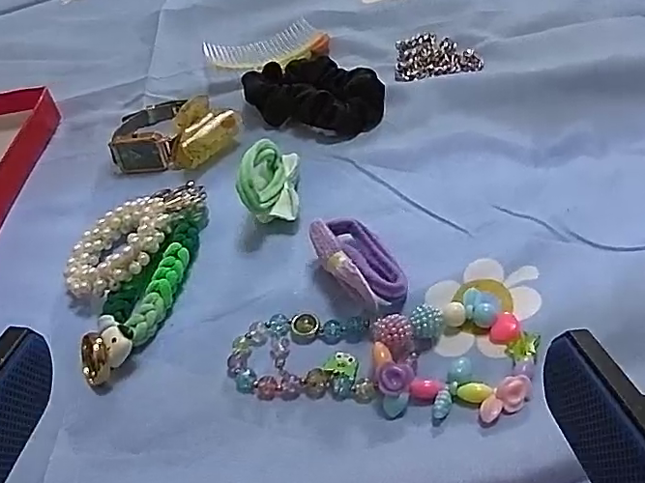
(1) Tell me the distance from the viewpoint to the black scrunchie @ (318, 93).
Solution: 32.6 cm
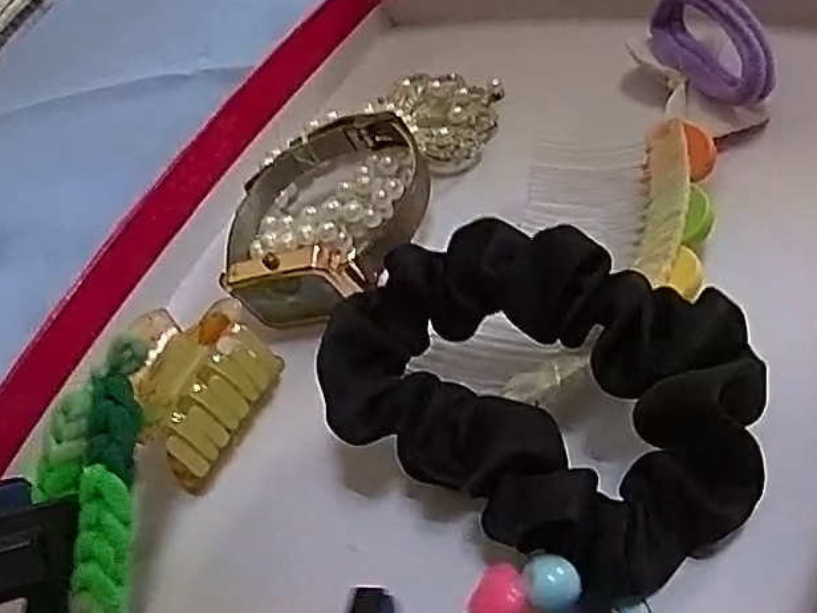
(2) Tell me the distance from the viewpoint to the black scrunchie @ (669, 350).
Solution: 13.2 cm
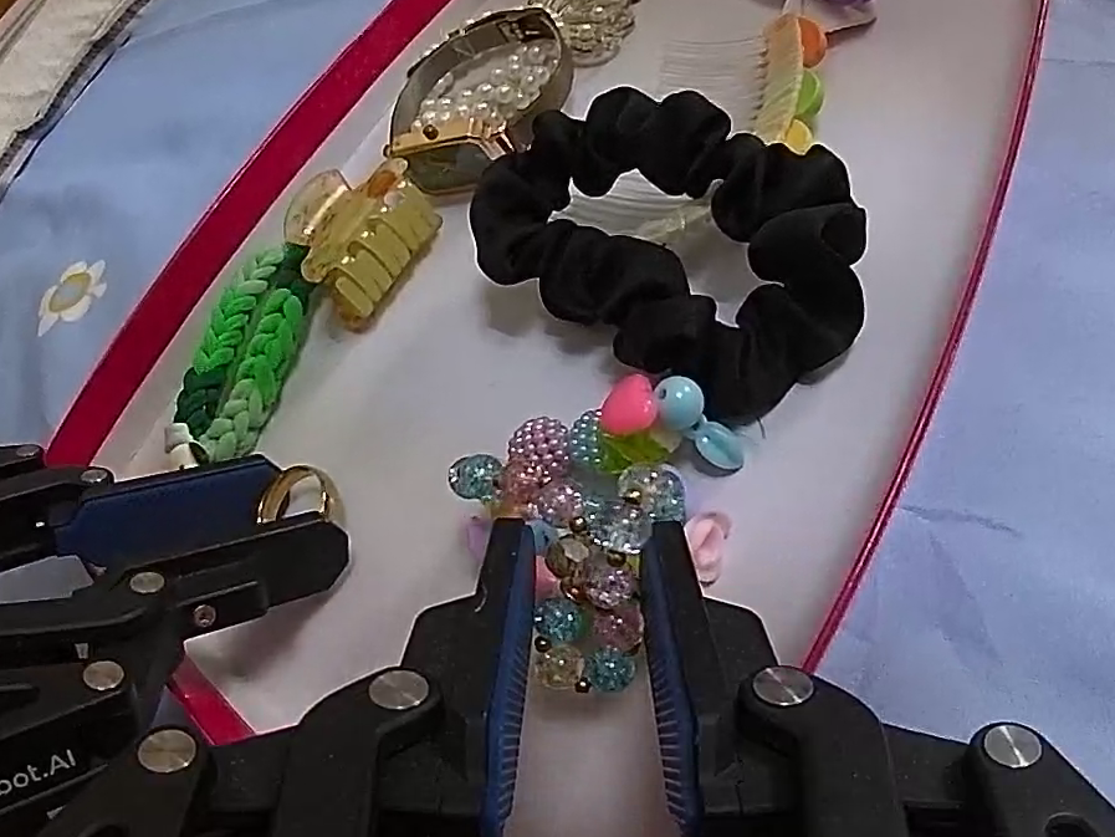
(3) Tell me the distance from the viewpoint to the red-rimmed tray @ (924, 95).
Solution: 17.0 cm
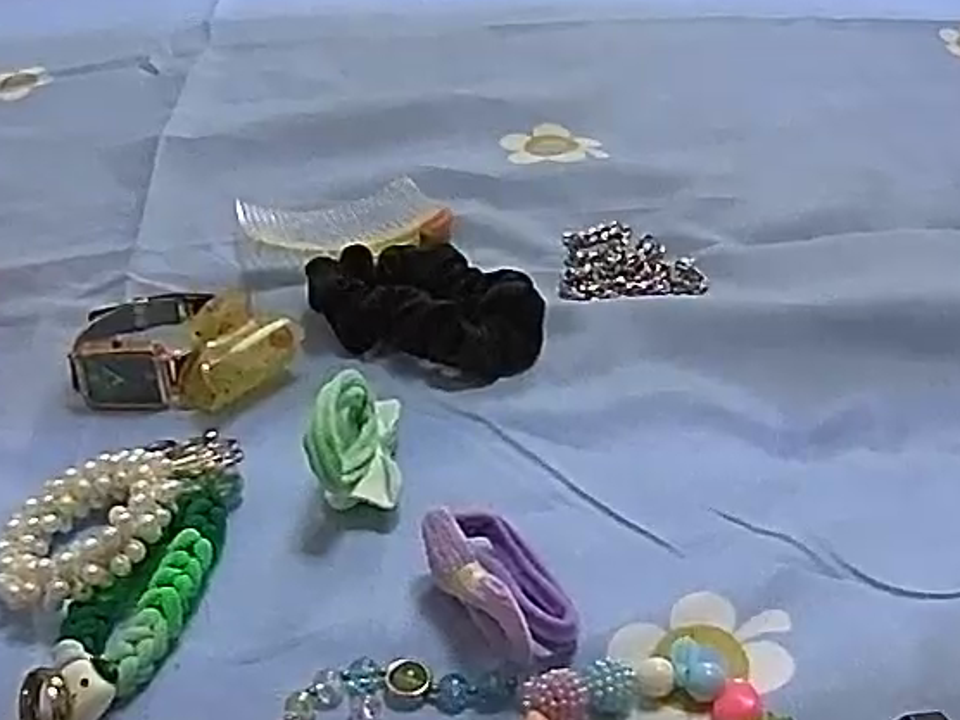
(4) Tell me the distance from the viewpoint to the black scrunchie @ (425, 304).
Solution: 35.4 cm
